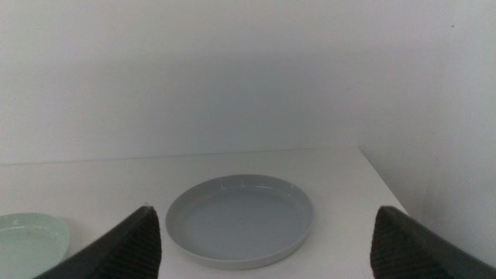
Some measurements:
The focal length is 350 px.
Q1. What planar nudge makes the fingers point straight at the green bowl located at x=28, y=240?
[1] 28.2 centimeters to the left, then 20.0 centimeters up
[2] 28.2 centimeters to the right, then 20.0 centimeters up
[3] 28.2 centimeters to the right, then 20.0 centimeters down
[4] 28.2 centimeters to the left, then 20.0 centimeters down
A1. [4]

Q2. Q: how far are the fingertips from the grey bowl located at x=241, y=219?
[1] 23.0 centimeters
[2] 34.9 centimeters
[3] 15.1 centimeters
A2. [2]

Q3. What is the forward (approach-axis) distance from the jaw tips to the green bowl located at x=28, y=240?
[1] 17.3 centimeters
[2] 11.3 centimeters
[3] 26.6 centimeters
A3. [3]

